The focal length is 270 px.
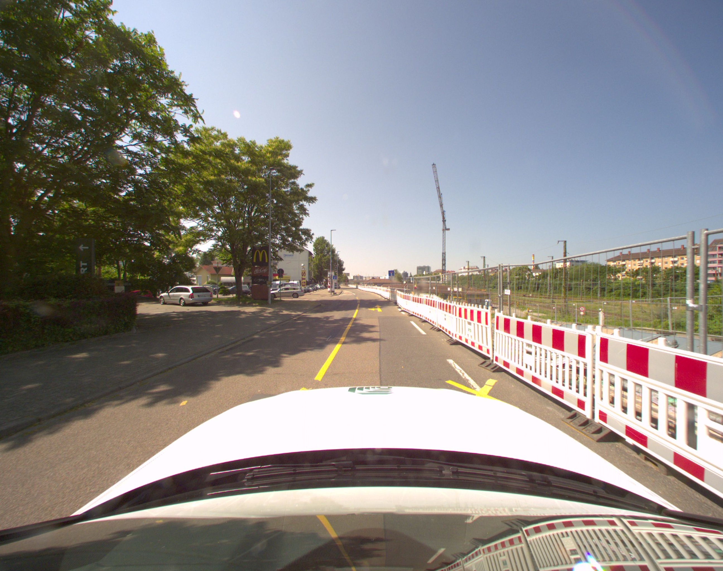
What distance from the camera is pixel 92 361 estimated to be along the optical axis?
541 centimetres

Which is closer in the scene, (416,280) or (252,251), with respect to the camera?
(416,280)

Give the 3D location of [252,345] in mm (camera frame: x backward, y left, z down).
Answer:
(-7414, 3122, 1668)

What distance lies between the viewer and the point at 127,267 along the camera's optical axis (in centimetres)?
2232

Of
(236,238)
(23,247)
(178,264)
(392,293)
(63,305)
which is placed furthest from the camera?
(178,264)

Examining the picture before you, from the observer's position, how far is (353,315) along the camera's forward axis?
14.1m

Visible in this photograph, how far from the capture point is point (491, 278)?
656 cm

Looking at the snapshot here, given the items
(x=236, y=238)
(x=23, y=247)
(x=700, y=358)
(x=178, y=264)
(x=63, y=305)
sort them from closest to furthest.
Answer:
1. (x=63, y=305)
2. (x=23, y=247)
3. (x=700, y=358)
4. (x=236, y=238)
5. (x=178, y=264)

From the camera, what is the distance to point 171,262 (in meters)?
26.8

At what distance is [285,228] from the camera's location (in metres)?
22.7

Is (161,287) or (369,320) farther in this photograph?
(161,287)

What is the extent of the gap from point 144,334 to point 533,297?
10189 mm

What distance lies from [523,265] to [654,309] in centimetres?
2749

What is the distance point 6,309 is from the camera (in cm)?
533

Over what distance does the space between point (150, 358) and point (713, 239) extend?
8.46 metres

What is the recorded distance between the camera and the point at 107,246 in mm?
10424

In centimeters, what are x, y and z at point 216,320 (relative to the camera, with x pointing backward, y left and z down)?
(-1164, 647, 156)

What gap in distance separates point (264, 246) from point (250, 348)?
19825 mm

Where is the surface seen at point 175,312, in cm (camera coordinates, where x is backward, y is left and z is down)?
(-1469, 1035, 156)

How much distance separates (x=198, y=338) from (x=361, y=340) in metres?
4.83

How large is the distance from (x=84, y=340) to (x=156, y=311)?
31.7ft

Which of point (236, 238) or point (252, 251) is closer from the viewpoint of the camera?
point (236, 238)

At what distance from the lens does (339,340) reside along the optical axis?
298 inches
